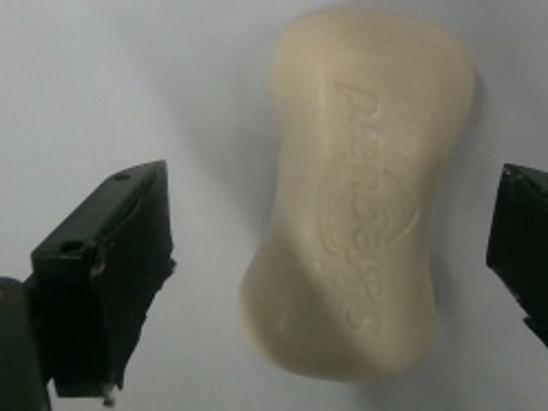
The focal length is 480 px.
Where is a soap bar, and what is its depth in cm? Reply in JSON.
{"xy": [372, 78], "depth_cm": 10.9}
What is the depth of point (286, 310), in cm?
11.6
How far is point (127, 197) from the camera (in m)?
0.082
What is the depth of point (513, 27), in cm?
13.9
